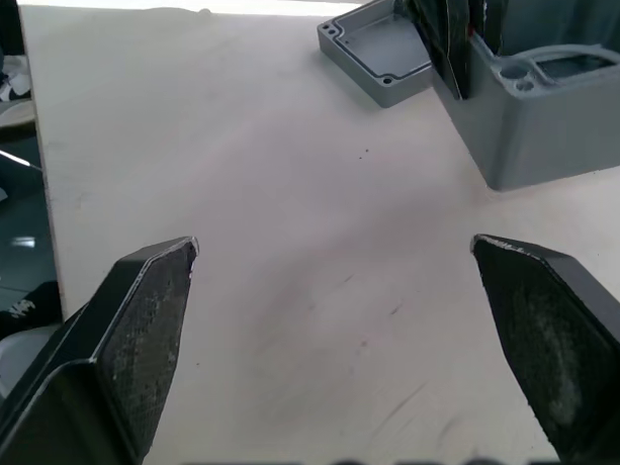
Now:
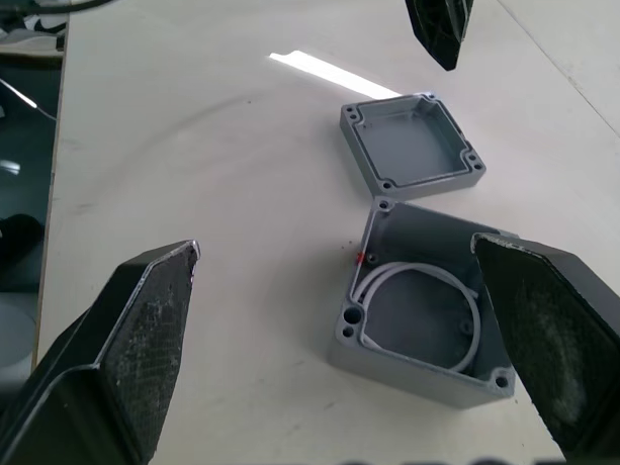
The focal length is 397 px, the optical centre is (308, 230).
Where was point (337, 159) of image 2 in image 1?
[327, 79]
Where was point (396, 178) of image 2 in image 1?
[395, 71]
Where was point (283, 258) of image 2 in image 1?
[301, 184]
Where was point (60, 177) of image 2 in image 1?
[51, 180]
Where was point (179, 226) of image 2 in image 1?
[184, 187]
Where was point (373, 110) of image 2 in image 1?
[351, 22]
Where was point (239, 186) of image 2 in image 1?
[234, 133]
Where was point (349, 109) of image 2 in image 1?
[325, 27]
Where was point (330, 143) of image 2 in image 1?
[315, 67]
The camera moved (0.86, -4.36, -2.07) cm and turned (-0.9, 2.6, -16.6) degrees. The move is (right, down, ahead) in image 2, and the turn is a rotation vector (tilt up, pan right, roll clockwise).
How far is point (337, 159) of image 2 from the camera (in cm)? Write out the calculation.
Match in image 1: (327, 79)
Lens distortion: small
Corrected for the turn = (327, 79) rotated by (0.9, -2.6, 16.6) degrees = (353, 82)
Shift in y = 82 - 159 = -77 px
Pixels from centre = 82 - 230 = -148 px
Depth = (focal length * move down - pixels from centre * move ahead) / shift = (397 * (-4.36) - (-148) * (-2.07)) / (-77) = (-1730.92 - 306.36) / (-77) = -2037.28 / (-77) = 26.5 cm
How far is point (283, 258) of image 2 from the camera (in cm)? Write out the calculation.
Match in image 1: (301, 184)
Lens distortion: small
Corrected for the turn = (301, 184) rotated by (0.9, -2.6, 16.6) degrees = (298, 175)
Shift in y = 175 - 258 = -83 px
Pixels from centre = 175 - 230 = -55 px
Depth = (focal length * move down - pixels from centre * move ahead) / shift = (397 * (-4.36) - (-55) * (-2.07)) / (-83) = (-1730.92 - 113.85) / (-83) = -1844.77 / (-83) = 22.2 cm
